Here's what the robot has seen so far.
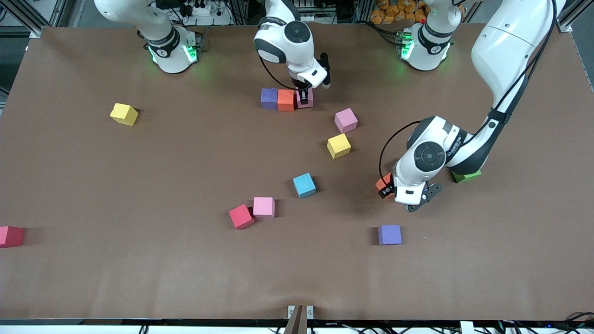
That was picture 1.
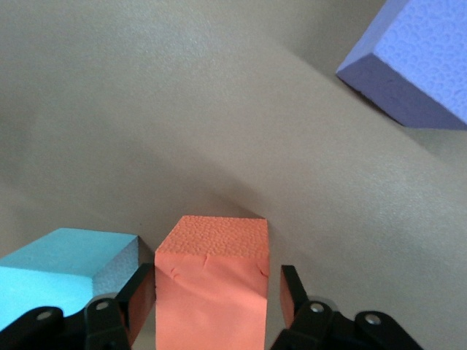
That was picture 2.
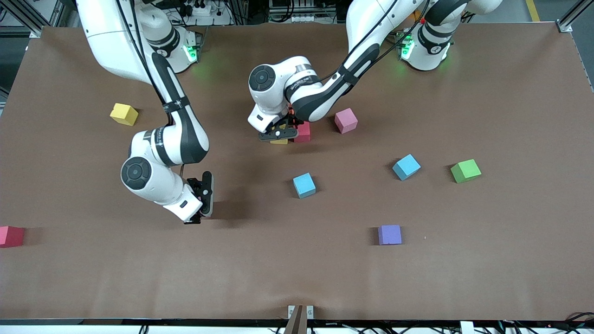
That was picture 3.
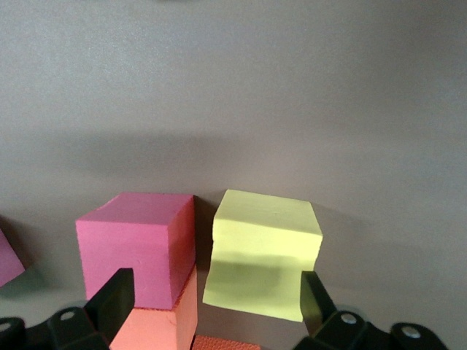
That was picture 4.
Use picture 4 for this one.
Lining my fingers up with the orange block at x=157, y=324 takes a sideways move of 4 cm to the left.
